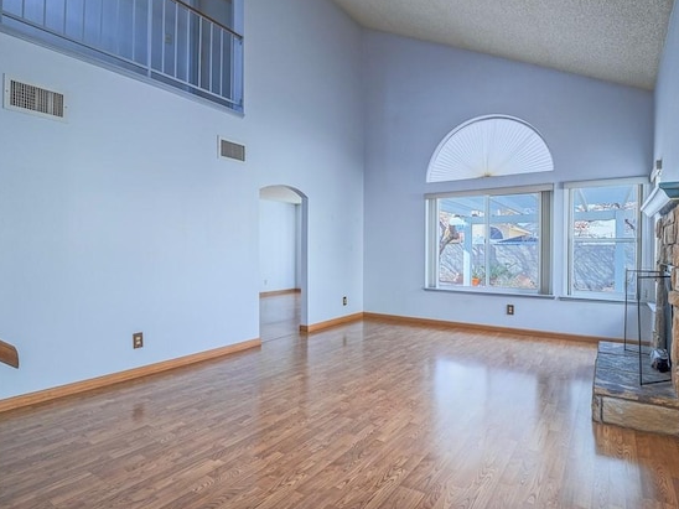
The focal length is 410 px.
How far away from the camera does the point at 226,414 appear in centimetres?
284

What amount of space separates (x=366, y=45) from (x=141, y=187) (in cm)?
464

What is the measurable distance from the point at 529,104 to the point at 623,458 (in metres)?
4.38

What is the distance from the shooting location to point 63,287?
10.5 feet

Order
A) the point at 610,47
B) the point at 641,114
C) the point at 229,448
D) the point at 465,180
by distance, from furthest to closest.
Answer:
the point at 465,180, the point at 641,114, the point at 610,47, the point at 229,448

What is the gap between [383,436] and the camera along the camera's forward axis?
2.48 meters

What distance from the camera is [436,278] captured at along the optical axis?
613 cm

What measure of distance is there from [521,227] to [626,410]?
322 centimetres

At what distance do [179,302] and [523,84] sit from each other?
492cm

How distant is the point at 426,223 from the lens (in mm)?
6075

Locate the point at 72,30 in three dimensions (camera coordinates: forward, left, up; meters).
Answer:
(4.63, 2.97, 2.50)

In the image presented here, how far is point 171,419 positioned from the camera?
2.76m

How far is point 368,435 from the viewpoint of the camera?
2.50 meters

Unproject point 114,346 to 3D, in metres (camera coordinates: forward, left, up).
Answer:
(3.51, 1.90, -0.77)

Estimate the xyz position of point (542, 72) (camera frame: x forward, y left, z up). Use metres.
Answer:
(5.08, -2.57, 2.31)

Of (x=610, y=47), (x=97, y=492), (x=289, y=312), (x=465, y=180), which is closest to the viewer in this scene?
(x=97, y=492)

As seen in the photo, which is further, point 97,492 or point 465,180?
point 465,180

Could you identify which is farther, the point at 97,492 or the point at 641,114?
the point at 641,114

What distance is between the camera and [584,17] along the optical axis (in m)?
3.34

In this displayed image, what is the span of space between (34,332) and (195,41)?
156 inches

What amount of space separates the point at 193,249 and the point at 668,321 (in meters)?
4.14

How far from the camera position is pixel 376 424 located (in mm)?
2653

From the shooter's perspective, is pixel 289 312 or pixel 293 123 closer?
pixel 293 123
